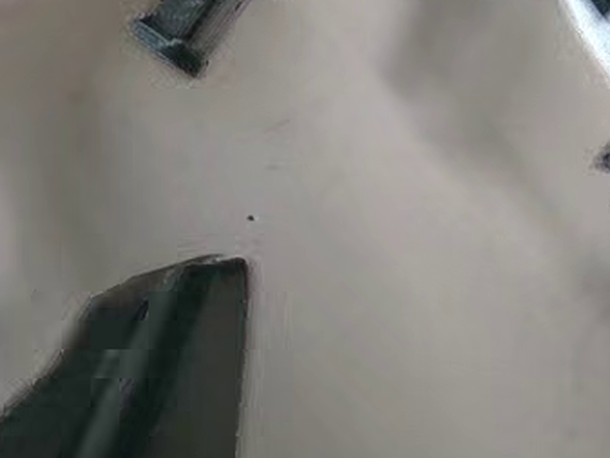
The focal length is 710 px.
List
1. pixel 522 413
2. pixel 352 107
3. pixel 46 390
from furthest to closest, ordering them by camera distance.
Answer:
pixel 352 107 > pixel 522 413 > pixel 46 390

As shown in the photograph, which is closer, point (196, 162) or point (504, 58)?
point (504, 58)

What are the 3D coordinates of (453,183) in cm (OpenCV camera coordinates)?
(2.8, -0.9, 13.4)

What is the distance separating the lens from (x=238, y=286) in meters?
0.09

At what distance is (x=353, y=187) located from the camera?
15.0 centimetres

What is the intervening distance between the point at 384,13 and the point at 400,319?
0.07 meters

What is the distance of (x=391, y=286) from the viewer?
13.8 cm

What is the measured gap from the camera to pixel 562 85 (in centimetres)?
12.2

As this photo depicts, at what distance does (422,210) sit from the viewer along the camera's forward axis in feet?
0.45

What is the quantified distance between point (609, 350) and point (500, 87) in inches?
2.10

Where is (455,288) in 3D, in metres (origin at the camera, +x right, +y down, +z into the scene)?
(0.028, 0.011, 0.129)

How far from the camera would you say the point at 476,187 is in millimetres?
131

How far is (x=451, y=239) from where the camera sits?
0.13 m

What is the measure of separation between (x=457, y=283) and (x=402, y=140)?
3.3 centimetres

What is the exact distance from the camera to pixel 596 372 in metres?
0.11

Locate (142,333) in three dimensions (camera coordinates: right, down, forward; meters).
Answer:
(-0.016, 0.010, 0.074)

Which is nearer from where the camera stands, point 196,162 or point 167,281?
point 167,281

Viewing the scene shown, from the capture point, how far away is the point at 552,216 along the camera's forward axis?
11.9cm

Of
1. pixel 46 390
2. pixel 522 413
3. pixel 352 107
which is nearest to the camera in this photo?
pixel 46 390

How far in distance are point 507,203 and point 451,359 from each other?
3.0 centimetres

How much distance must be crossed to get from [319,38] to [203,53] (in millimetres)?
44

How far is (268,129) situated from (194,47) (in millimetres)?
46

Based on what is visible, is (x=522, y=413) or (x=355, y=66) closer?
(x=522, y=413)
